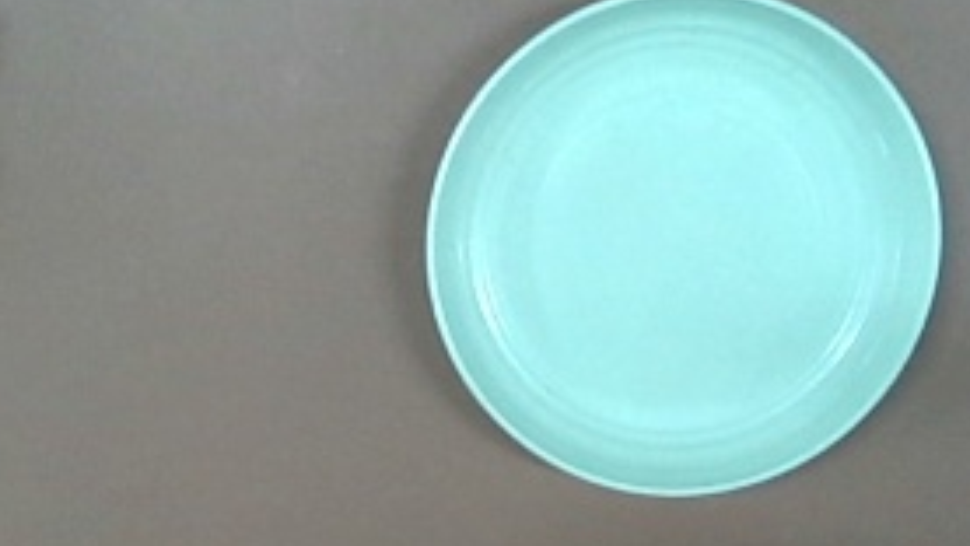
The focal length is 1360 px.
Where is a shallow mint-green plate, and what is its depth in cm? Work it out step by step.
Location: (688, 197)
Edge pixels: (428, 241), (940, 241)
Size in pixels = 940 − 428 = 512 px
Physical size ≈ 20.1 cm
Distance from the camera = focal length × physical size / size in pixels = 1360 × 20.1 / 512 = 53.4 cm
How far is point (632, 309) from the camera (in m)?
0.556
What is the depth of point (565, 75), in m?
0.532
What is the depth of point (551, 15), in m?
0.535
